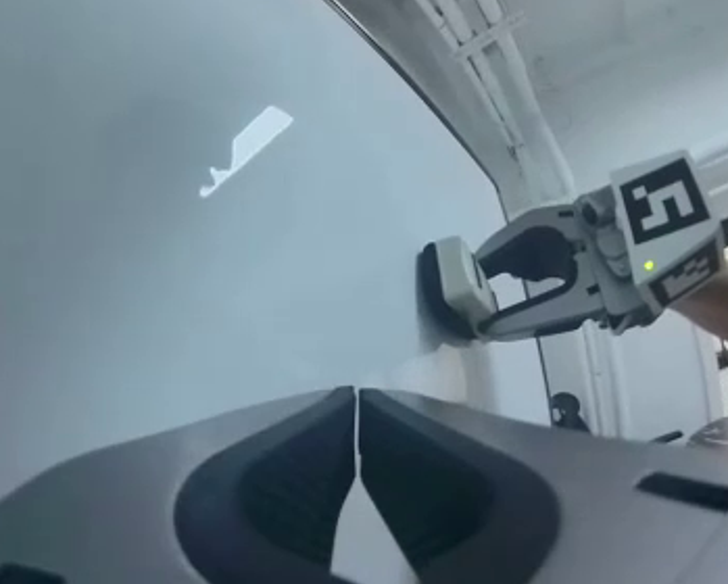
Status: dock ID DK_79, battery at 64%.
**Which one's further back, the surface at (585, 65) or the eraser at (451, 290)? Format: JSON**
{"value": "surface at (585, 65)"}

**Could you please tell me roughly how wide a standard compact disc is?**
A standard compact disc is about 12 centimetres across.

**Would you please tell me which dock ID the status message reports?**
The reported dock ID is DK_79.

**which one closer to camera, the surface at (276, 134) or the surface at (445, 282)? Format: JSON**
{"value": "surface at (276, 134)"}

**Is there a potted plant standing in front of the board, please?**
No, there isn't.

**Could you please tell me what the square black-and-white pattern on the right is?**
It is a fiducial marker, the kind cameras use for tracking.

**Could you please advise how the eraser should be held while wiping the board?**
Firmly, with its felt side flat

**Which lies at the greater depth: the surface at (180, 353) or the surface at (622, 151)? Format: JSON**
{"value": "surface at (622, 151)"}

